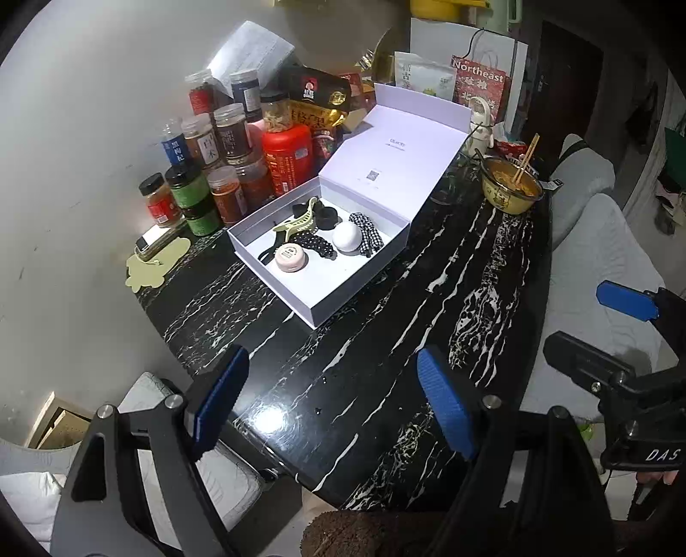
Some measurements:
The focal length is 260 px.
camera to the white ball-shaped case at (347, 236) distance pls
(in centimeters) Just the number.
43.1

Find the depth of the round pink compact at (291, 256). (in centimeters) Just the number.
42.6

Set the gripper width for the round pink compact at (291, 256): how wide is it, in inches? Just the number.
2.0

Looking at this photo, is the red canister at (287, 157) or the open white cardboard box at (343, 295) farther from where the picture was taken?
red canister

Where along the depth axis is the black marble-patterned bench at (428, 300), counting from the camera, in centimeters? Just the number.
40.7

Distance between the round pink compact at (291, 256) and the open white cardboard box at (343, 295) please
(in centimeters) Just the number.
11.3

